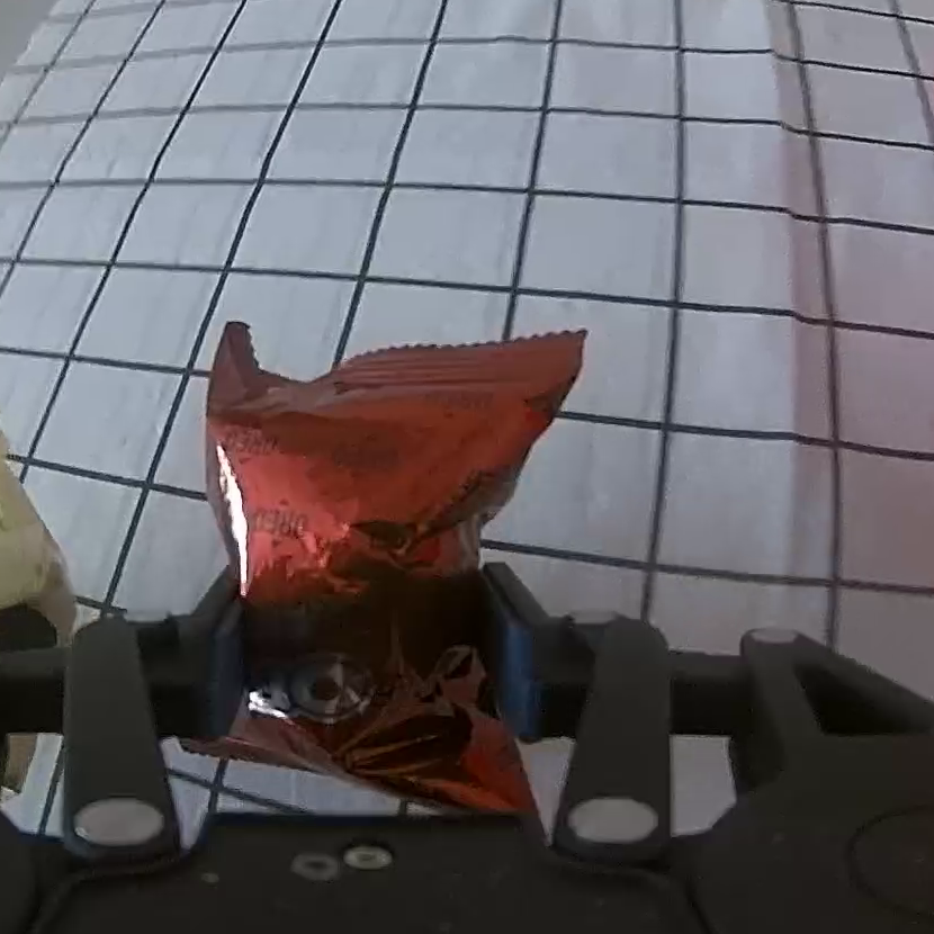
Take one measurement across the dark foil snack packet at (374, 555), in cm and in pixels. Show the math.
Actual size ≈ 6.9 cm
Opposite edges: (349, 775), (398, 349)
Size in the image = √((398 - 349)² + (775 - 349)²) = 429 px
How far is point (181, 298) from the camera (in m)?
0.271
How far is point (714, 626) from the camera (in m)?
0.184
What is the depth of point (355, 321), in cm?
25.1
